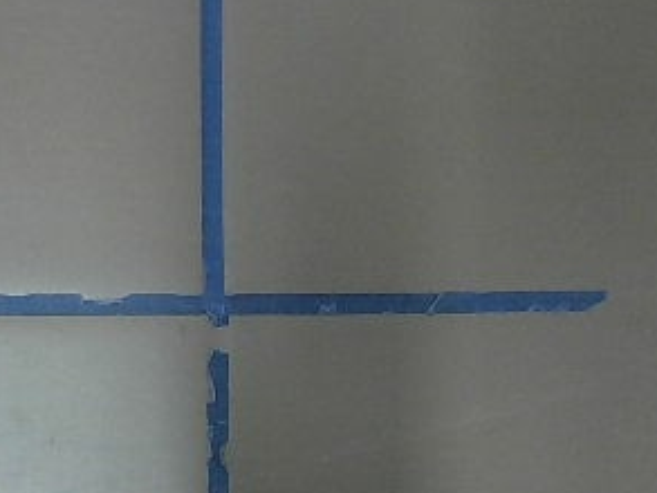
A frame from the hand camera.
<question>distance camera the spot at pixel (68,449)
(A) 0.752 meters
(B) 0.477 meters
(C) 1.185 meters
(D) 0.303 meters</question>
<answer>(B)</answer>
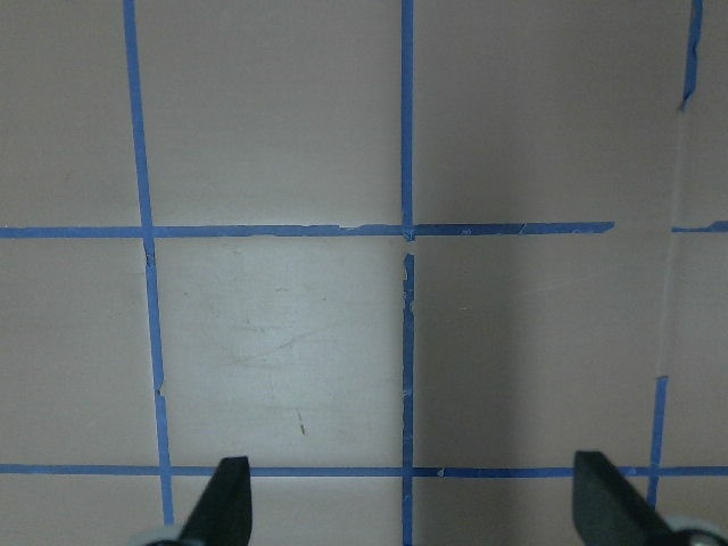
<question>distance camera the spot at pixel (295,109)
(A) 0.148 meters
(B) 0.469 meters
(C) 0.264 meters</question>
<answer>(B)</answer>
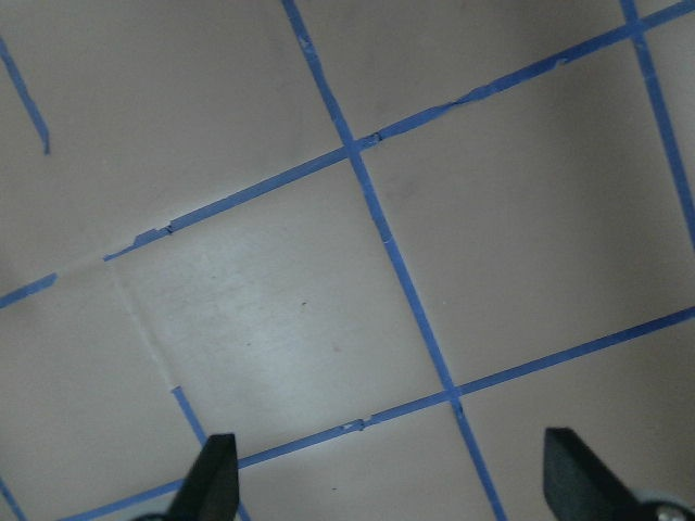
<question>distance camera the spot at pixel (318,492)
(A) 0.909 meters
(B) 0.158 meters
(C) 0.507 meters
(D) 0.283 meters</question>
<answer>(C)</answer>
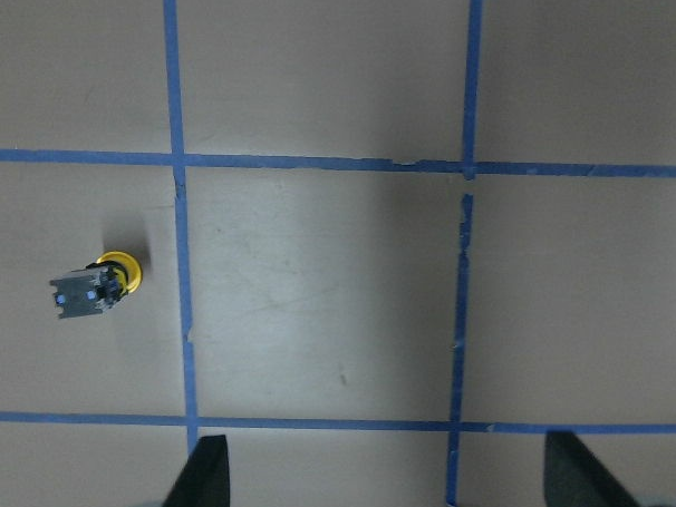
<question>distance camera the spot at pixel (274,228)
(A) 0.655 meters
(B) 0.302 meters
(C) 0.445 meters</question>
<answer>(C)</answer>
